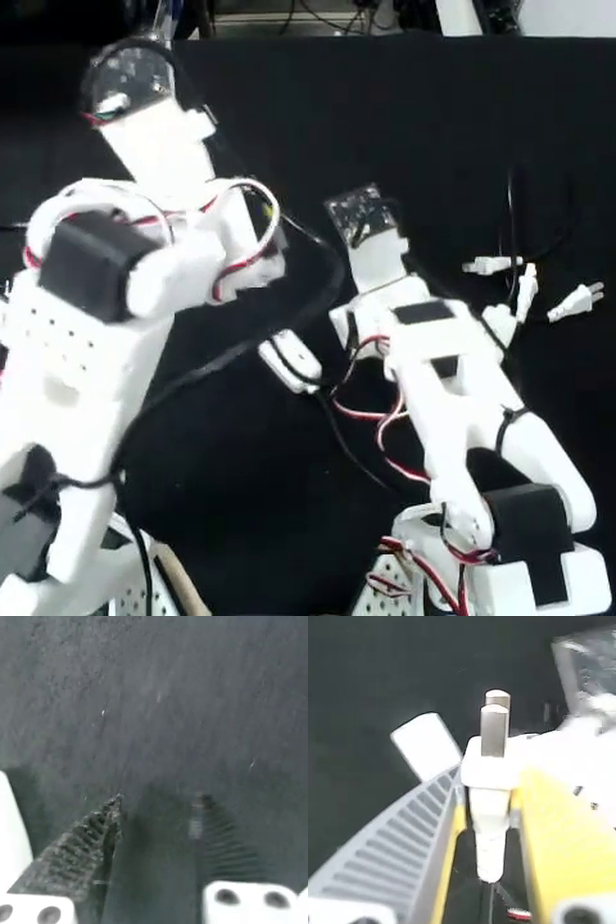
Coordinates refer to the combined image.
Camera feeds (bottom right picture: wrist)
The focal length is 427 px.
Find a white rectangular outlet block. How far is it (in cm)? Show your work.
Pixel: (425, 743)
Opposite edges: (406, 760), (449, 733)
Apparent size = sqrt((449 - 406)**2 + (760 - 733)**2) = 51 px
True size ~ 3.8 cm
Distance = focal length * true size / apparent size = 427 * 3.8 / 51 = 31.8 cm
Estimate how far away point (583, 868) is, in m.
0.085
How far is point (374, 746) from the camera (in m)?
0.309
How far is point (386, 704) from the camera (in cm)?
31.4
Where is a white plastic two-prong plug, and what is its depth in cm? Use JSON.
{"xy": [490, 755], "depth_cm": 11.5}
